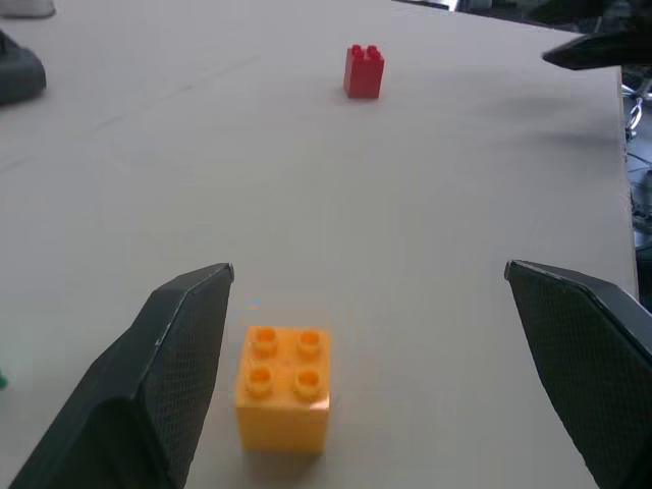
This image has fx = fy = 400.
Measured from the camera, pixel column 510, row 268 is ten centimetres away.
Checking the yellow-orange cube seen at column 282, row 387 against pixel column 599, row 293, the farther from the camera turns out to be the yellow-orange cube seen at column 282, row 387.
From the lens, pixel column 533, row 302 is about nine centimetres away.
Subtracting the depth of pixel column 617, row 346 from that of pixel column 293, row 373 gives seven centimetres.
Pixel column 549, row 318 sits eight centimetres from the camera.
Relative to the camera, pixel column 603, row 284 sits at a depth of seven centimetres.
